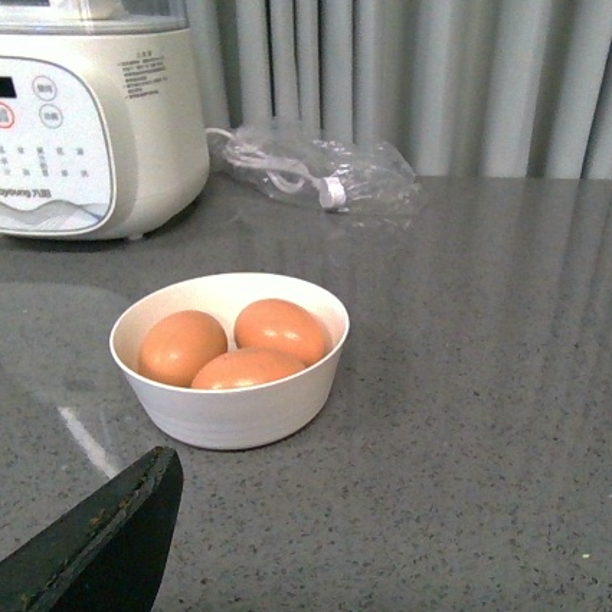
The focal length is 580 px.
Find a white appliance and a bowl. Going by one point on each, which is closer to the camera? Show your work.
White appliance: at (55, 92), depth ≈ 40.7 cm
Bowl: at (244, 416), depth ≈ 25.7 cm
Compare the depths: 25.7 < 40.7
Closer: bowl
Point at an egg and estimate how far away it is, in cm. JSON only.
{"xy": [268, 323], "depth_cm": 30.7}
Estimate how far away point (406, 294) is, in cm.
43.2
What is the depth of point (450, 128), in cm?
70.2
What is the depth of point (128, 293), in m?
0.43
